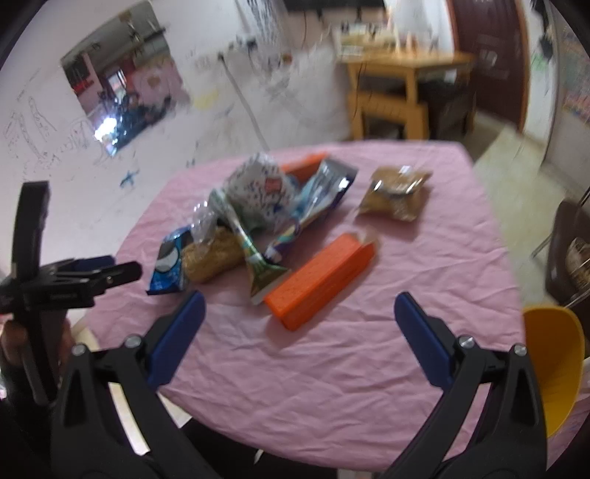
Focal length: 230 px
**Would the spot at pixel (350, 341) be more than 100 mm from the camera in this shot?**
Yes

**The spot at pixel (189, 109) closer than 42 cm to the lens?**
No

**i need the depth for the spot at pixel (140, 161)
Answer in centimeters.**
Depth: 102.0 cm.

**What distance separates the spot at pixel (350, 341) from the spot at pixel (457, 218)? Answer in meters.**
I'd say 0.161 m.

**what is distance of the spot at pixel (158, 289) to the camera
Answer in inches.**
7.7 in from the camera.

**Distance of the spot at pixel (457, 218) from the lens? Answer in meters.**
It's about 0.190 m away.

